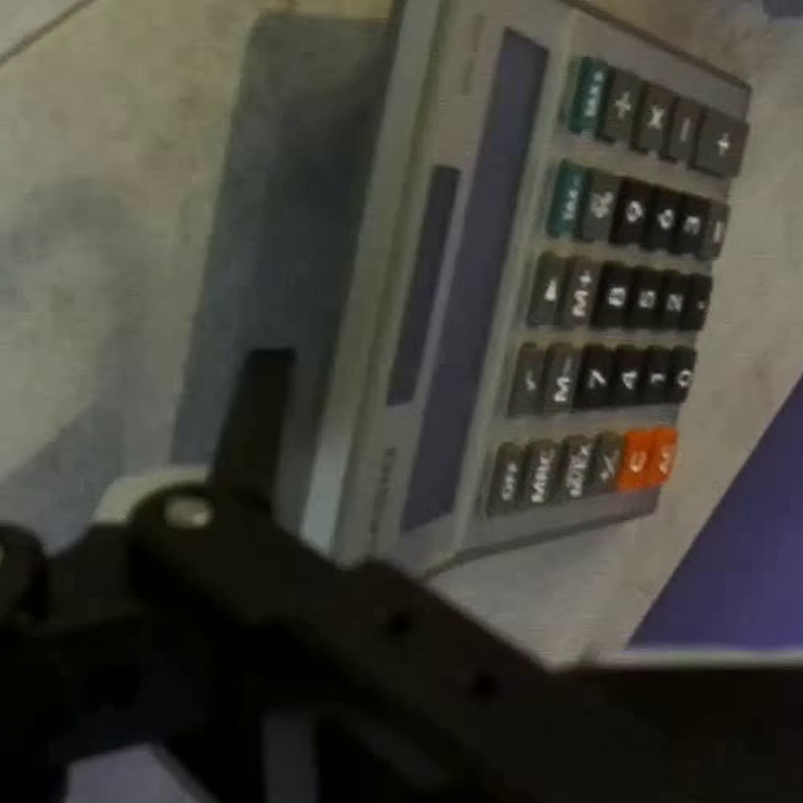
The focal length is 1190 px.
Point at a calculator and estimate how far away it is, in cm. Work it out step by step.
Position in the image: (563, 135)
Edge pixels: (477, 553), (584, 4)
Size in the image = √((584 - 477)² + (553 - 4)²) = 559 px
Actual size ≈ 10.3 cm
Depth = focal length · actual size / size in the image = 1190 · 10.3 / 559 = 21.9 cm
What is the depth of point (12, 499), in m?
0.162
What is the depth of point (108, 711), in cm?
11.5
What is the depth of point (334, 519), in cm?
18.7
